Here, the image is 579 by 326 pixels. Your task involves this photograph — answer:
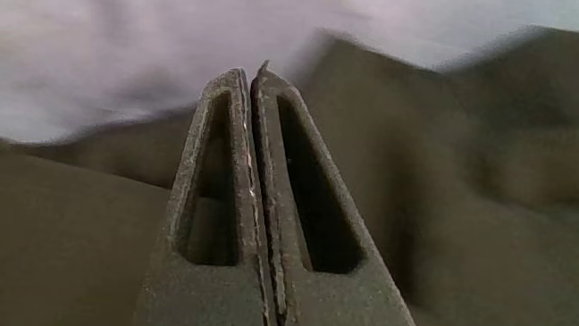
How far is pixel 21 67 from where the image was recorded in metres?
0.206

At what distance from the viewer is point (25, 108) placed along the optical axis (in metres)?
0.205

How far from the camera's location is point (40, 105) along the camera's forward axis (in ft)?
0.683

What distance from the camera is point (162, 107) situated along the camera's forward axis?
234 mm

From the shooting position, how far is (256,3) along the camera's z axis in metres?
0.271

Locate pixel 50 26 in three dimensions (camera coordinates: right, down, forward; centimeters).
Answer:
(-9.3, -5.3, 21.3)

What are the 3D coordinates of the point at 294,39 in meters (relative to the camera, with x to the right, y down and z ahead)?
(0.002, -0.060, 0.280)

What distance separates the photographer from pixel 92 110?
0.218m

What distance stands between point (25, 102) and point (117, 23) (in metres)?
0.051

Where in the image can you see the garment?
[516,210]

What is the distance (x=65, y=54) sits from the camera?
215 mm

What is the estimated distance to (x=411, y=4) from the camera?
12.89 inches
